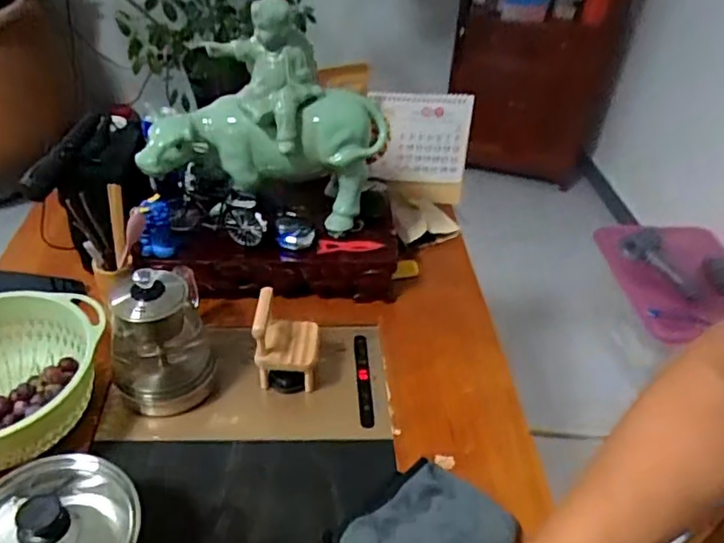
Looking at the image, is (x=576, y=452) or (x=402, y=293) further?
(x=576, y=452)

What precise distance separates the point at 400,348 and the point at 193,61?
186.5 centimetres

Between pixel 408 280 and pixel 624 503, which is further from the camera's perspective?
pixel 408 280

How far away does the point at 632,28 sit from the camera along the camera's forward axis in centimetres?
234.2

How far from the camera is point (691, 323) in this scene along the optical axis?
1.593m

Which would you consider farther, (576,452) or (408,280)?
(576,452)

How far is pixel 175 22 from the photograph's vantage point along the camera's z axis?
211.3cm

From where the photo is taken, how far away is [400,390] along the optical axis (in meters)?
0.785

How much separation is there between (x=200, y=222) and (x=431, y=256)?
1.239ft

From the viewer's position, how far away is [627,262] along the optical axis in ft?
5.745

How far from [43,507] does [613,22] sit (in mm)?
2387

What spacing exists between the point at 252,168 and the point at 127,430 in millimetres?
391

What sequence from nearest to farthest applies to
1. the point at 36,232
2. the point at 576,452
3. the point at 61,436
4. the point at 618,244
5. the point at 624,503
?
the point at 624,503
the point at 61,436
the point at 36,232
the point at 576,452
the point at 618,244

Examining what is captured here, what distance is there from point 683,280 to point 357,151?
1.224 metres

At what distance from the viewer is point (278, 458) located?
2.264 feet

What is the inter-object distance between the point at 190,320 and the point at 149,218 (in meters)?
0.154

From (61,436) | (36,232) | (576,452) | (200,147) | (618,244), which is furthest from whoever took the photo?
(618,244)

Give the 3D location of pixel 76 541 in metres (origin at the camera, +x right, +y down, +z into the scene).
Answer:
(-0.287, 0.272, 0.560)

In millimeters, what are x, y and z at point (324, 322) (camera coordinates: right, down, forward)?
(-57, 76, 873)

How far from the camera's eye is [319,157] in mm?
838

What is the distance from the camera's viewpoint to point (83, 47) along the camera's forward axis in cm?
233.9

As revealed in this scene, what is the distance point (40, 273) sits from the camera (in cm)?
94.2

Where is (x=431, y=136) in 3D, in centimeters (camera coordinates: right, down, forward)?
(11.9, -23.6, 109.7)
